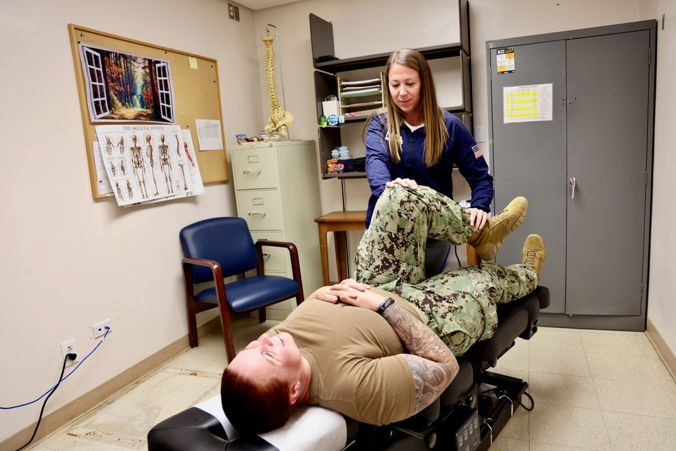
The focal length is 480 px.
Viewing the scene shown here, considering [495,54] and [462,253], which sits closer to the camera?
[495,54]

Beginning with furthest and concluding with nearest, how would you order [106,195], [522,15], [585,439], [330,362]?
[522,15] > [106,195] > [585,439] > [330,362]

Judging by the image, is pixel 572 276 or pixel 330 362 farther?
pixel 572 276

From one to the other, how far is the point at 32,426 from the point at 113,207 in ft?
3.59

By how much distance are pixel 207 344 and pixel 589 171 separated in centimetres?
259

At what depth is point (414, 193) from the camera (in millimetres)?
1670

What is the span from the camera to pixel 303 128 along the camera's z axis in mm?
3834

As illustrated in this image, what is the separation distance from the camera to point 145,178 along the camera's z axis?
2.73m

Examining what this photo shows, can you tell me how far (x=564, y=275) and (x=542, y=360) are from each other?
2.02 feet

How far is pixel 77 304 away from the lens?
2.38m

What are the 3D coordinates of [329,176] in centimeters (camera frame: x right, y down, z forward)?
(-6, -35, 347)

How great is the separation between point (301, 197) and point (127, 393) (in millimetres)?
1702

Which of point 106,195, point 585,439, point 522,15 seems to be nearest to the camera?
point 585,439

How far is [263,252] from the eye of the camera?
133 inches

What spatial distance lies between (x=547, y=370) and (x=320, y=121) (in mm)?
2131

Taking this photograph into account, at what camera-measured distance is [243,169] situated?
3.38m

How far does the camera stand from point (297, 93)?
12.5 feet

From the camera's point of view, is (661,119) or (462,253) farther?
(462,253)

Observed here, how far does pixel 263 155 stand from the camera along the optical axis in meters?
3.28

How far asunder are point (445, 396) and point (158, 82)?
241 cm

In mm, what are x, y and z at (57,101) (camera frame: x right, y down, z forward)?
(-1339, -593, 2301)

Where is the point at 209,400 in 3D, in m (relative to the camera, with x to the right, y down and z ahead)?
(-0.37, 0.50, 1.37)

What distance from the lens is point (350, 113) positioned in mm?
3393
